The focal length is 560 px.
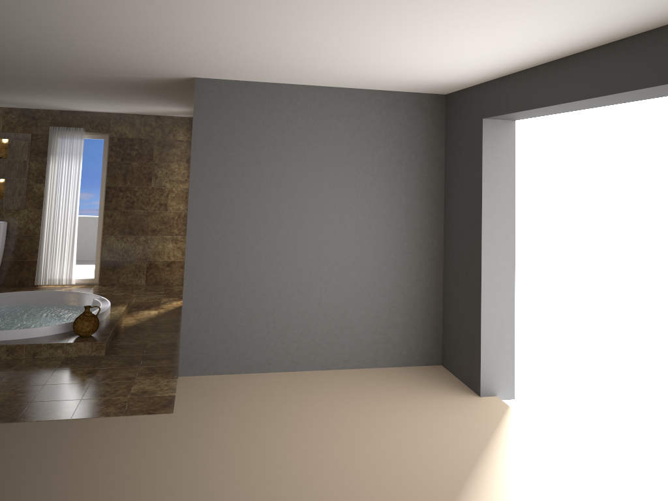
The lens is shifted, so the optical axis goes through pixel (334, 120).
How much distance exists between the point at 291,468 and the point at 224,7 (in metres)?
2.64

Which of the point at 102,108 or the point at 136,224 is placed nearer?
the point at 102,108

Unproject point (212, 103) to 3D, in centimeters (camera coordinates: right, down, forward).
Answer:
(-105, -15, 490)

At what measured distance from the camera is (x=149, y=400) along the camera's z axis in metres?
4.16

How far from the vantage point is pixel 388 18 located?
9.41 ft

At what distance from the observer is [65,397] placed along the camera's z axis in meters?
4.15

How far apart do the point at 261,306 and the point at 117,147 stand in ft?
14.7

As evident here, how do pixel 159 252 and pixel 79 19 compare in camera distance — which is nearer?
pixel 79 19

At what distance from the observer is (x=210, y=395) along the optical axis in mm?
4282

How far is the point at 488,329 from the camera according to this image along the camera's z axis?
4493mm

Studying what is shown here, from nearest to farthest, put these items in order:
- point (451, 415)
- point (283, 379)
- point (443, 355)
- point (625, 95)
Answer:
1. point (625, 95)
2. point (451, 415)
3. point (283, 379)
4. point (443, 355)

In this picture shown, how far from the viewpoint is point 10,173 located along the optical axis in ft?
26.1

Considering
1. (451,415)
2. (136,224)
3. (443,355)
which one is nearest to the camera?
(451,415)

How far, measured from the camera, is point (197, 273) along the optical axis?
15.6ft

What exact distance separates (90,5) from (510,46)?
235 centimetres

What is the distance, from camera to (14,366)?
15.6ft

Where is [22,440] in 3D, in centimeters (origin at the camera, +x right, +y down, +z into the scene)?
(-193, 198, 349)

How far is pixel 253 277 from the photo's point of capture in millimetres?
4851

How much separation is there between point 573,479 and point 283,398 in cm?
204

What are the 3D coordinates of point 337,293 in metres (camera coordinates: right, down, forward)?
(0.03, 1.53, 5.00)

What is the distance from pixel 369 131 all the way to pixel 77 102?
409 centimetres

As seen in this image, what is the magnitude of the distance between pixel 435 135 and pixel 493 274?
140 cm

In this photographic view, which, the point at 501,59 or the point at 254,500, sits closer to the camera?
the point at 254,500
